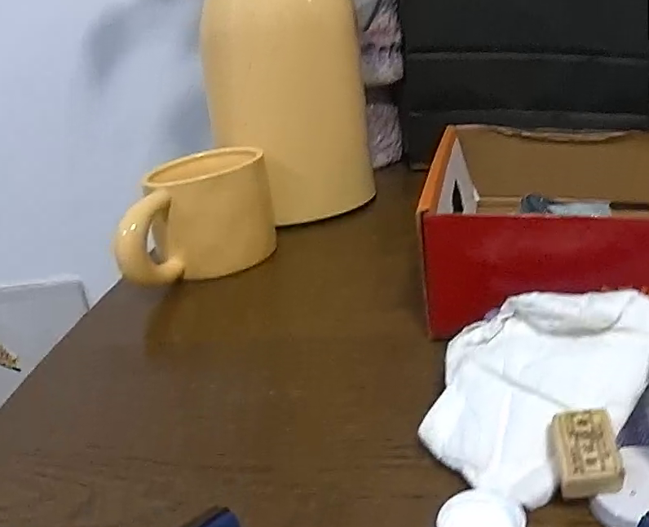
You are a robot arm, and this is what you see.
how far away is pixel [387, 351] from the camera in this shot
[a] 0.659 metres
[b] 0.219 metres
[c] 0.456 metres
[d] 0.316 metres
d
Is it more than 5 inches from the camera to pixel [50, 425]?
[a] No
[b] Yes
b
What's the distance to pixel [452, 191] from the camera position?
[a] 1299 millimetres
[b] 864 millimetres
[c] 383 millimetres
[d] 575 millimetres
c
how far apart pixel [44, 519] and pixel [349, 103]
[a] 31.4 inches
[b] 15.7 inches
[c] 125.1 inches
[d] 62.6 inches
b
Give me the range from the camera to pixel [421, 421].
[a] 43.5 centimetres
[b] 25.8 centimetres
b
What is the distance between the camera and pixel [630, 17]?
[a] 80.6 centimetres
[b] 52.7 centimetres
b
